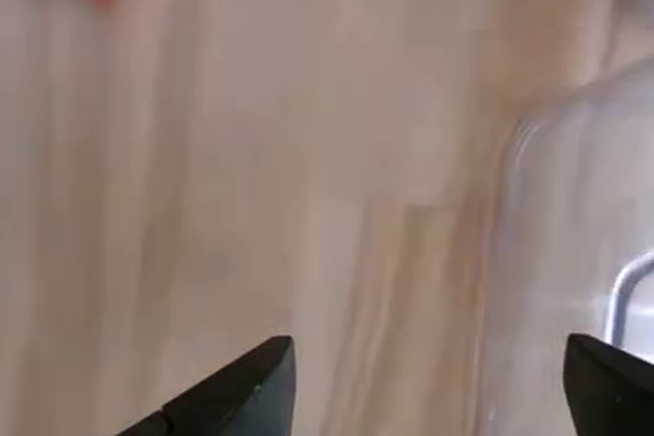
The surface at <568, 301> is 0 mm above the table.
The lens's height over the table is 167 mm.
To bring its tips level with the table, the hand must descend 69 mm.
